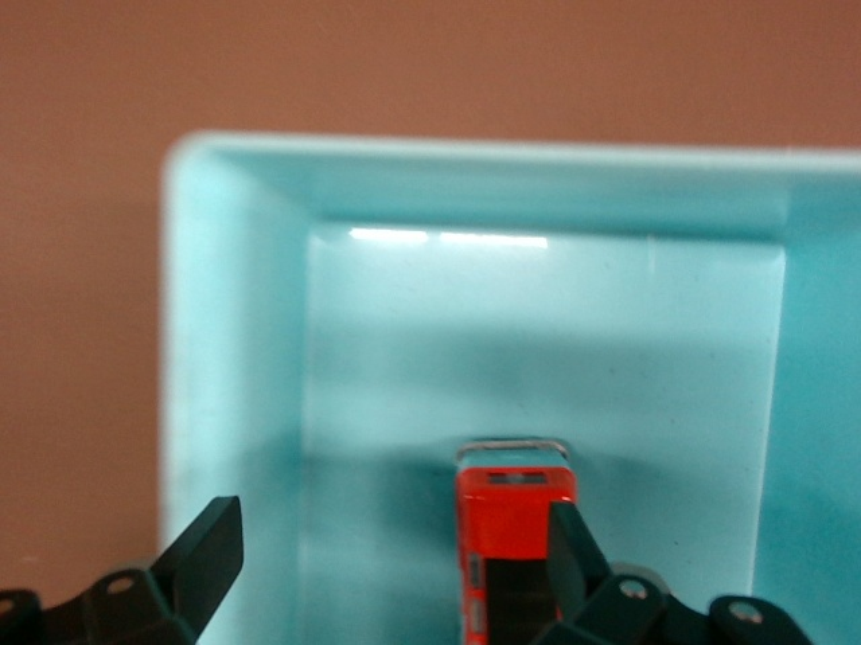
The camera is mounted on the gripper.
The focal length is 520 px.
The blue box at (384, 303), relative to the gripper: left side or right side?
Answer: left
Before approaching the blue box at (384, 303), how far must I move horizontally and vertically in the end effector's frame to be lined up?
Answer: 12 millimeters left; 60 millimeters up
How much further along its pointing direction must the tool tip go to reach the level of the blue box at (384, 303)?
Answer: about 93 millimeters
